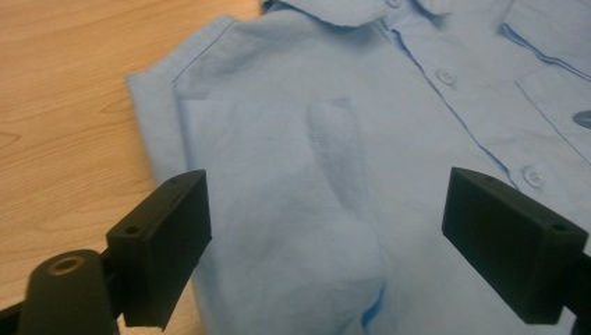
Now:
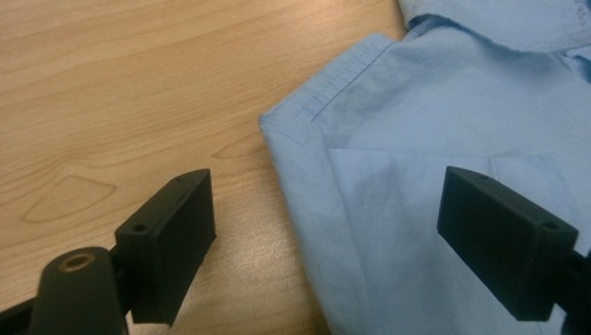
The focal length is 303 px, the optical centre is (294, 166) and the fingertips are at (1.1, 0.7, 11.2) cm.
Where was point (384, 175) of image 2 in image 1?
[225, 117]
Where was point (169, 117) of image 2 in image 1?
[66, 85]
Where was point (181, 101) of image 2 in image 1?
[77, 72]
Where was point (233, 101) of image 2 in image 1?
[119, 71]
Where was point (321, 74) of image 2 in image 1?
[180, 47]
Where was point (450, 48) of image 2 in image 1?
[287, 24]
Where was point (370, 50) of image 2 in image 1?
[217, 27]
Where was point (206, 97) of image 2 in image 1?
[98, 68]
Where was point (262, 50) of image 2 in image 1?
[146, 32]
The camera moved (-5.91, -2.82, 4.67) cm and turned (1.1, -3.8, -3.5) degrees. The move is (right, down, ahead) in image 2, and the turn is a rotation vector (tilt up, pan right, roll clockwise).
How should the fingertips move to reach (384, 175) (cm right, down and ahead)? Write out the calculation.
Match in image 1: (225, 117)
Lens distortion: small
Without the rotation = (225, 117) rotated by (-1.1, 3.8, 3.5) degrees = (249, 120)
Disparity in x = 249 − 384 = -135 px
Pixels from centre = 249 − 294 = -45 px
Depth = (focal length × move right − pixels from centre × move ahead) ÷ disparity = (303 × (-5.91) − (-45) × 4.67) ÷ (-135) = (-1790.73 − (-210.15)) ÷ (-135) = -1580.58 ÷ (-135) = 11.7 cm
Right of the camera = (x − centre x) × depth ÷ focal length = (384 − 294) × 11.7 ÷ 303 = 3.5 cm
Down from the camera = (y − centre y) × depth ÷ focal length = (175 − 166) × 11.7 ÷ 303 = 0.3 cm
Offset = (right, down, depth) − fingertips = (3.5, 0.3, 11.7) − (1.1, 0.7, 11.2) = (2.4, -0.4, 0.5) cm
Between the fingers? maybe
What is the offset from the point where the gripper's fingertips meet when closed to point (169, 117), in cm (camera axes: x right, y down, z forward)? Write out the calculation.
Match in image 1: (66, 85)
Lens distortion: small
Without the rotation = (66, 85) rotated by (-1.1, 3.8, 3.5) degrees = (102, 82)
Disparity in x = 102 − 169 = -67 px
Pixels from centre = 102 − 294 = -192 px
Depth = (focal length × move right − pixels from centre × move ahead) ÷ disparity = (303 × (-5.91) − (-192) × 4.67) ÷ (-67) = (-1790.73 − (-896.64)) ÷ (-67) = -894.09 ÷ (-67) = 13.3 cm
Right of the camera = (x − centre x) × depth ÷ focal length = (169 − 294) × 13.3 ÷ 303 = -5.5 cm
Down from the camera = (y − centre y) × depth ÷ focal length = (117 − 166) × 13.3 ÷ 303 = -2.2 cm
Offset = (right, down, depth) − fingertips = (-5.5, -2.2, 13.3) − (1.1, 0.7, 11.2) = (-6.6, -2.9, 2.1) cm
Between the fingers? no
